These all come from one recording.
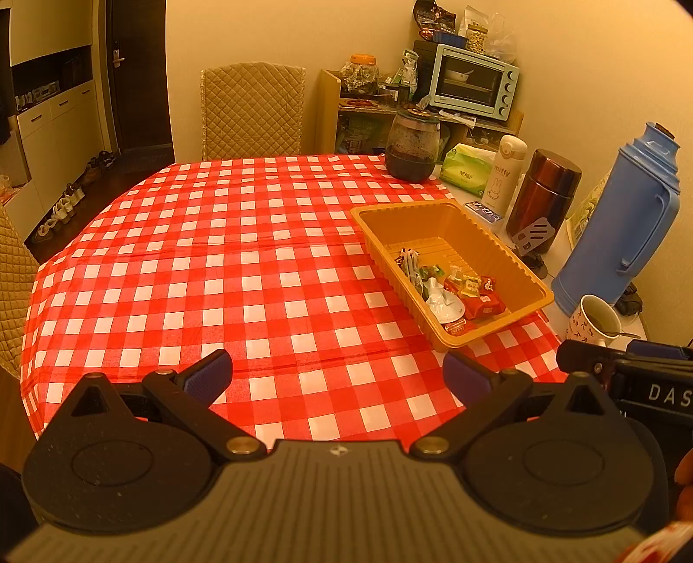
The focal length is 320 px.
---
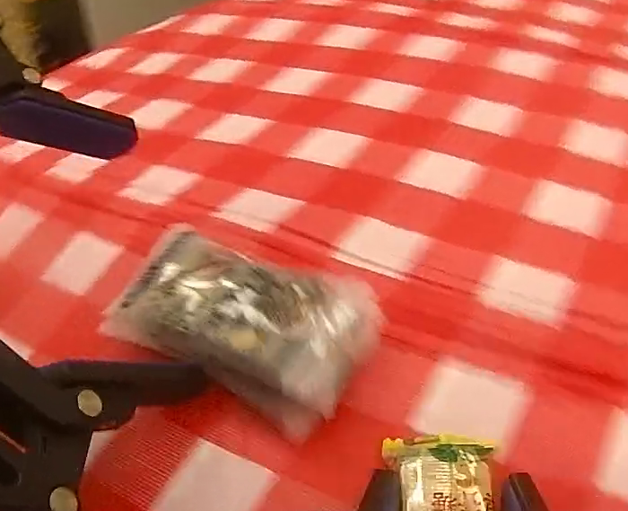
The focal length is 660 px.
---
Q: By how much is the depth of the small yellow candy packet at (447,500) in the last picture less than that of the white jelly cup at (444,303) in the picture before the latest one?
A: 275 millimetres
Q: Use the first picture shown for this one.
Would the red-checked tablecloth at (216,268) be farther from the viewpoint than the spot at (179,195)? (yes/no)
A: no
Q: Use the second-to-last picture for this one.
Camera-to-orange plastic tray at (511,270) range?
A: 446 millimetres
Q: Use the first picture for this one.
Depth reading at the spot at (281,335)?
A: 385 millimetres
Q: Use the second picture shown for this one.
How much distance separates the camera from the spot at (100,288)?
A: 234 millimetres
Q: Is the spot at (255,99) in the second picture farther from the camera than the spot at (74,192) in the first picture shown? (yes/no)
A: no
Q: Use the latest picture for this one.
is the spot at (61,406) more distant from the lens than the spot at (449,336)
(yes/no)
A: no
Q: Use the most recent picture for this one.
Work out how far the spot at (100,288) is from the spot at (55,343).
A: 27 millimetres
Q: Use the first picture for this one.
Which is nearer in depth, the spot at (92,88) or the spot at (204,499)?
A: the spot at (204,499)
